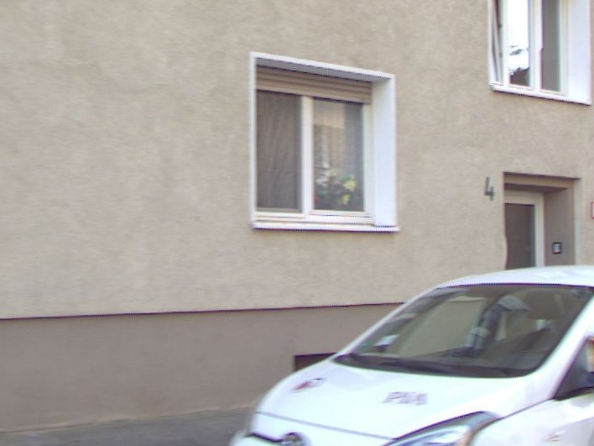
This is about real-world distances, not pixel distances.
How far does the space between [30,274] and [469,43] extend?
5566mm

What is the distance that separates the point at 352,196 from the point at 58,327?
380cm

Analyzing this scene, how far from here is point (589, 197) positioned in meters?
10.7

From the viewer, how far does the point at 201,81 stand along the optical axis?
24.2ft

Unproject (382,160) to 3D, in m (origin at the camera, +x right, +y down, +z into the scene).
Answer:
(0.86, -0.62, 8.73)

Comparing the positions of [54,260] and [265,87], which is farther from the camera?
[265,87]

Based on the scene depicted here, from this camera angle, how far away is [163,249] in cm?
710

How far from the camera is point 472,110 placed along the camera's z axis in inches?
372

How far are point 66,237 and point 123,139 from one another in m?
0.95

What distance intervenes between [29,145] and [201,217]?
5.49 feet

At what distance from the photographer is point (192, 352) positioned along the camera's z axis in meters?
7.29

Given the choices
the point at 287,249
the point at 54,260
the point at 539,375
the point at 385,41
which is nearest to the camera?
the point at 539,375

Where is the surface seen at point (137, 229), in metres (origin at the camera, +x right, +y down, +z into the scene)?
(-1.37, 0.05, 6.95)

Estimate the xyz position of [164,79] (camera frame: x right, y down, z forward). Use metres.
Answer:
(-1.17, -1.20, 7.14)

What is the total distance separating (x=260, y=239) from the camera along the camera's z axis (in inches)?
304

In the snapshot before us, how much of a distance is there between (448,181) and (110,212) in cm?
400

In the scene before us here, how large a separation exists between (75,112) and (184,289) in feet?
5.77

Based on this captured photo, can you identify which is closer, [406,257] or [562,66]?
[406,257]

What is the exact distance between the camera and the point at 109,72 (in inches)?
269

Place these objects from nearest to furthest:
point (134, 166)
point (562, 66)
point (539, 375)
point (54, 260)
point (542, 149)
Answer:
point (539, 375) → point (54, 260) → point (134, 166) → point (542, 149) → point (562, 66)

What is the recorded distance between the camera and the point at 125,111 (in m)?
6.90

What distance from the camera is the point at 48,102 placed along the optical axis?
6.51 meters
